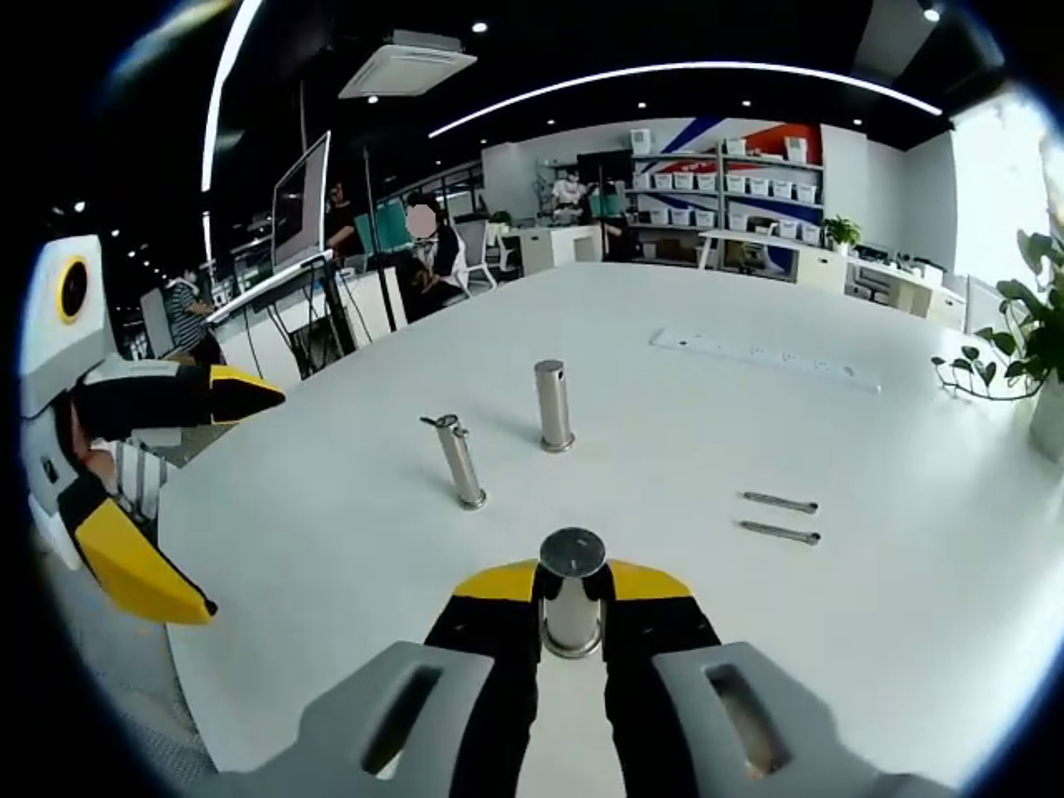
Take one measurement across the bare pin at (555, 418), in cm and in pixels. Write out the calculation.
Actual size ≈ 6.8 cm
Edge pixels: (550, 359), (558, 452)
Apparent size = √((558 − 550)² + (452 − 359)²) = 93 px
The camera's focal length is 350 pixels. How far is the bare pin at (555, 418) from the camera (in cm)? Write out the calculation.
Depth = focal length × actual size ÷ apparent size = 350 × 6.8 ÷ 93 = 25.6 cm
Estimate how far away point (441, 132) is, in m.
4.082
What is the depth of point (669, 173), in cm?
416.7
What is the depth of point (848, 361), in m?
0.342
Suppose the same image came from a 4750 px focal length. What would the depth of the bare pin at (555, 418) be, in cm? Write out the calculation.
Depth = focal length × actual size ÷ apparent size = 4750 × 6.8 ÷ 93 = 347.3 cm
